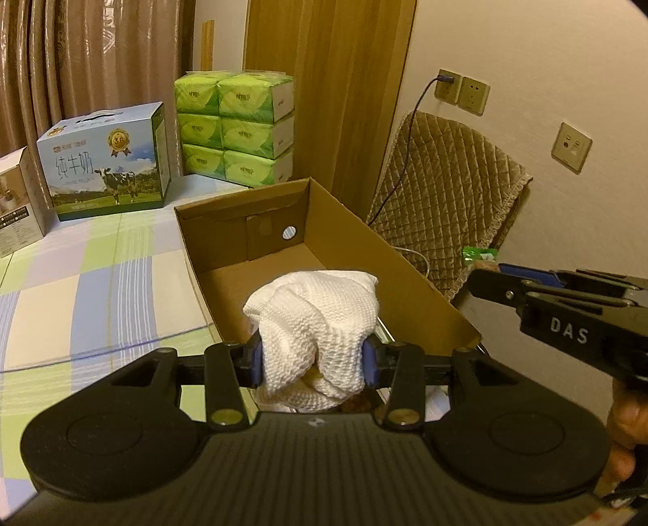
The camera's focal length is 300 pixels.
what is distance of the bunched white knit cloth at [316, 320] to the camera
4.9 inches
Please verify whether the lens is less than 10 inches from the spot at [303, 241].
Nope
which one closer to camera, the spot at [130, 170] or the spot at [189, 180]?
The spot at [130, 170]
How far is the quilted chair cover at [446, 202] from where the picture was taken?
28.9 inches
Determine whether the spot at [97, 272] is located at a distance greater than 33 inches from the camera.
Nope
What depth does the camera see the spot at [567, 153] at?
18.2 inches
